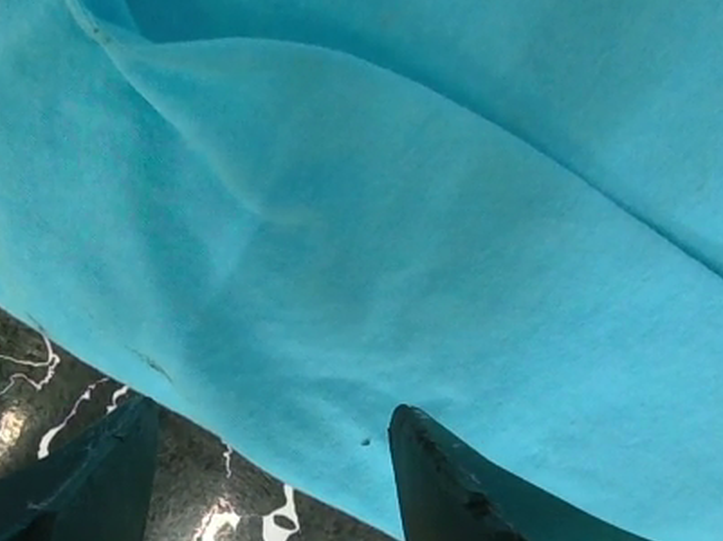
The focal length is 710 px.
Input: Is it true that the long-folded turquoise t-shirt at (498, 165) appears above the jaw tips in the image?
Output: yes
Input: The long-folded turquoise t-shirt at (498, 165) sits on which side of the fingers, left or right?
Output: right
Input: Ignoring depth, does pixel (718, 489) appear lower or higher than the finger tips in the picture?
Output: lower
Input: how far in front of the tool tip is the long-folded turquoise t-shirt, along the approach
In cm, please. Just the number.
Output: 4
